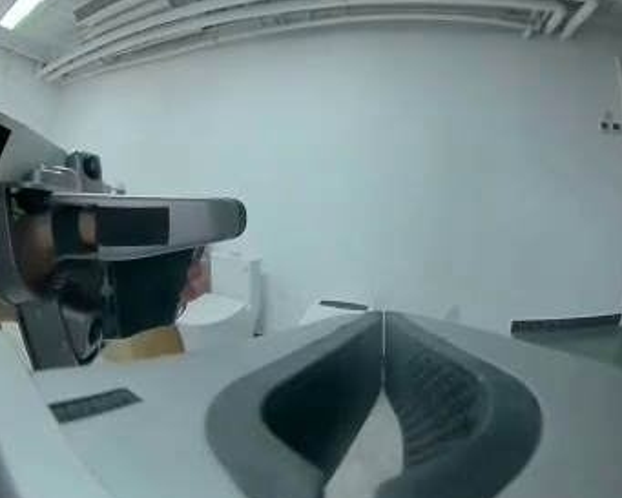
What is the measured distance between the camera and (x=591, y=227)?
4.002 ft

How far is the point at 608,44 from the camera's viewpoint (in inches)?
34.30

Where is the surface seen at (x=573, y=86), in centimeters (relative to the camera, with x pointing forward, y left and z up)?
(108.3, -173.9, 102.8)

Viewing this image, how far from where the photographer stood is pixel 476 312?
1.61 m

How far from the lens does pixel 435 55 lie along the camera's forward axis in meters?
1.42

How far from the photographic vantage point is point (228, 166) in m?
2.09

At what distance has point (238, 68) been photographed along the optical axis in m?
1.97

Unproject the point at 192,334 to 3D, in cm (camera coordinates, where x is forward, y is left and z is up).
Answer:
(165.0, 68.9, -50.4)

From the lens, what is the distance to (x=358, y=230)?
70.66 inches

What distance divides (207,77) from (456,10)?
6.824 ft

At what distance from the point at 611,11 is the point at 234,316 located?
351.5cm

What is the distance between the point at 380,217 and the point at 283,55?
1.44m

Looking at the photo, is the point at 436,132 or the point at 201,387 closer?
the point at 201,387

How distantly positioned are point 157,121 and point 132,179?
608 mm

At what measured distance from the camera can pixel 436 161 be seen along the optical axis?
154.0 centimetres

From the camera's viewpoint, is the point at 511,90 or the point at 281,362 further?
the point at 511,90

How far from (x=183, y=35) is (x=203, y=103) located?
75.4 cm

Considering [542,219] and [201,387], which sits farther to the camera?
[542,219]

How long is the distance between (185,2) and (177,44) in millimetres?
449

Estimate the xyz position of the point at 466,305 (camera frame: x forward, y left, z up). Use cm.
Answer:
(162.3, -96.7, -40.9)

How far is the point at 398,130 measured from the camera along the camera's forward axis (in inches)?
62.83
